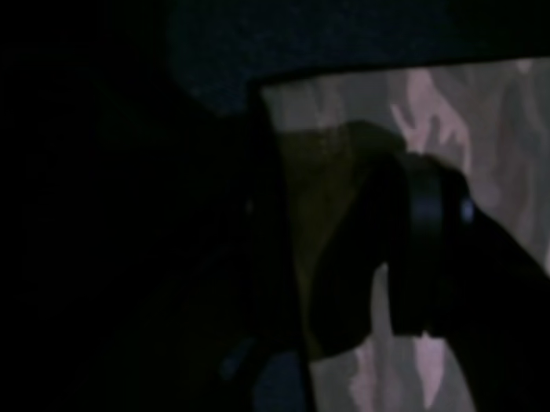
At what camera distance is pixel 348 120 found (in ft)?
0.360

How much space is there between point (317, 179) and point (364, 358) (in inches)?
2.03

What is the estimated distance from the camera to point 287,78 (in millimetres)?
110

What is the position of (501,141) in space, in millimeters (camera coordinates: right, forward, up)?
(66, 116, 19)

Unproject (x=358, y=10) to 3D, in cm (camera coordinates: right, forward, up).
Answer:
(2.2, 11.0, 5.1)

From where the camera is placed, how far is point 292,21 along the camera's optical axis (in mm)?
109

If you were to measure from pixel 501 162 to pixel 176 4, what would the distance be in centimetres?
9.6

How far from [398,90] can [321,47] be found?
0.023 m

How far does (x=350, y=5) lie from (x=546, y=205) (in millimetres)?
83

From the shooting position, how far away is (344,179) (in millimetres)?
109

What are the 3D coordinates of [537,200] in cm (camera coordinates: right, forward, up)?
(8.0, 12.0, 0.2)

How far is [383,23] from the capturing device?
11.0cm

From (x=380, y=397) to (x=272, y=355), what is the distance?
34 mm

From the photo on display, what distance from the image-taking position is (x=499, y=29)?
0.369 ft

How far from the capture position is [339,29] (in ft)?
0.360

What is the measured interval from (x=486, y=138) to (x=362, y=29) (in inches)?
1.83

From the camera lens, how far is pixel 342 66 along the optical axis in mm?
110

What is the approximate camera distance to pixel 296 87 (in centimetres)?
10.9
